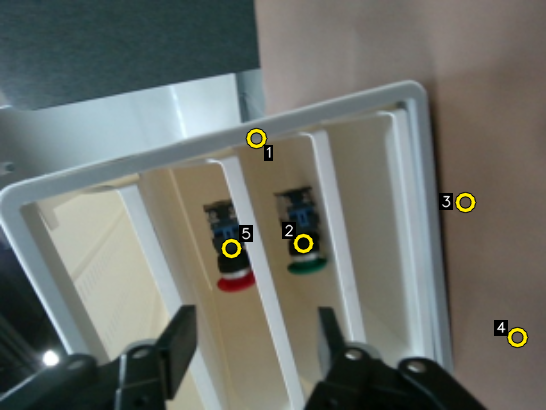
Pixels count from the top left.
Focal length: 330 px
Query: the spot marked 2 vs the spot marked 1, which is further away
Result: The spot marked 2
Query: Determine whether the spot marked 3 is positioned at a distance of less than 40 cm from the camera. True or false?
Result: True
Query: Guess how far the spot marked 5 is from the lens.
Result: 28.2 cm
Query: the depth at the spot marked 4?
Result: 23.3 cm
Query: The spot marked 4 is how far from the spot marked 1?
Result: 23.0 cm
